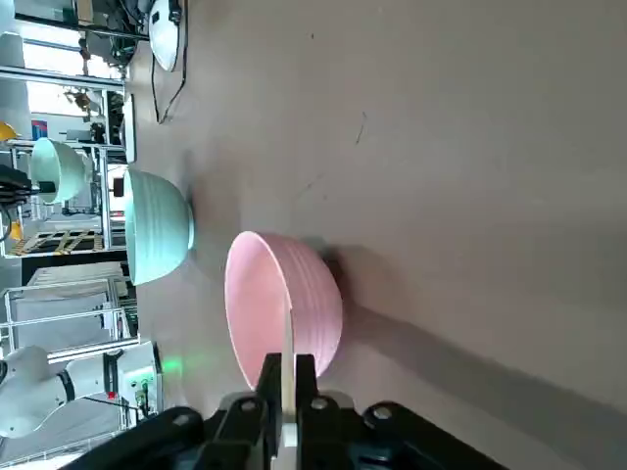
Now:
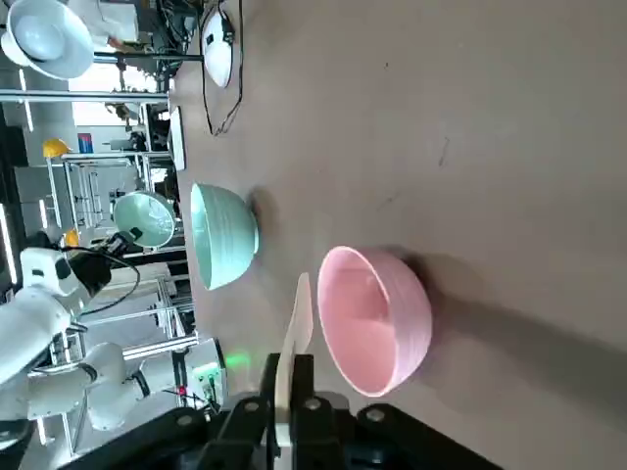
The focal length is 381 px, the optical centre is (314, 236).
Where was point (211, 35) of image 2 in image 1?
[157, 13]
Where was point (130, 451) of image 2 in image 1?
on the gripper
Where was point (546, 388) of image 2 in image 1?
[451, 398]
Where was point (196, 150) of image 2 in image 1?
[145, 140]
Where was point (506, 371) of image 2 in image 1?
[413, 378]
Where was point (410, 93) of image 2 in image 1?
[333, 66]
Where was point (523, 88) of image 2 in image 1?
[439, 52]
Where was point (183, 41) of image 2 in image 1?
[138, 25]
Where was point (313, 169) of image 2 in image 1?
[243, 156]
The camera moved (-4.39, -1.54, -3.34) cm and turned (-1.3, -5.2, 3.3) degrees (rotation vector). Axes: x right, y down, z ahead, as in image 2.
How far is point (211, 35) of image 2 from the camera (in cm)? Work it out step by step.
In image 1: (157, 13)
Lens distortion: small
Corrected for the turn = (157, 13) rotated by (1.3, 5.2, -3.3) degrees = (182, 17)
Shift in x = 182 − 211 = -29 px
Pixels from centre = 182 − 314 = -132 px
Depth = (focal length × move right − pixels from centre × move ahead) ÷ shift = (381 × (-4.39) − (-132) × (-3.34)) ÷ (-29) = (-1672.59 − 440.88) ÷ (-29) = -2113.47 ÷ (-29) = 72.9 cm
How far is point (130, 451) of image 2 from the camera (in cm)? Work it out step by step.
In image 1: it moves with the camera, so can't triangulate
Depth ≈ 8.9 cm
